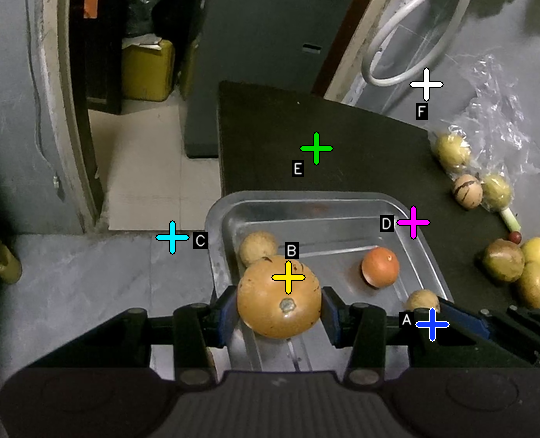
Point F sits 22 inches from the camera.
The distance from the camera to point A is 3 inches.
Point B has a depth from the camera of 5 inches.
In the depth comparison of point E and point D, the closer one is point D.
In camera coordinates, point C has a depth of 41 inches.
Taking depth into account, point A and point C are 41 inches apart.
